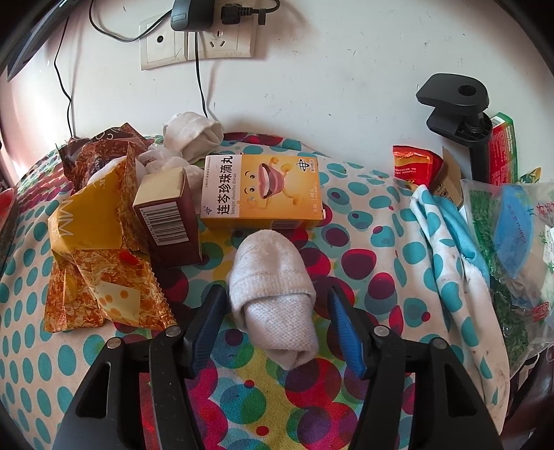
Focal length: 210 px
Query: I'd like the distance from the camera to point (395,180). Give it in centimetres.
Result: 23.8 cm
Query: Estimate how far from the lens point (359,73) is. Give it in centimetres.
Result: 17.2 cm
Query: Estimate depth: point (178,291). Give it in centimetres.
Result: 12.8 cm
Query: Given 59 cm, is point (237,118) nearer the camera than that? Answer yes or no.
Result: Yes
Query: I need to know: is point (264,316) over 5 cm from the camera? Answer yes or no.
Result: Yes
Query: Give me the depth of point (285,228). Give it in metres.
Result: 0.169 m
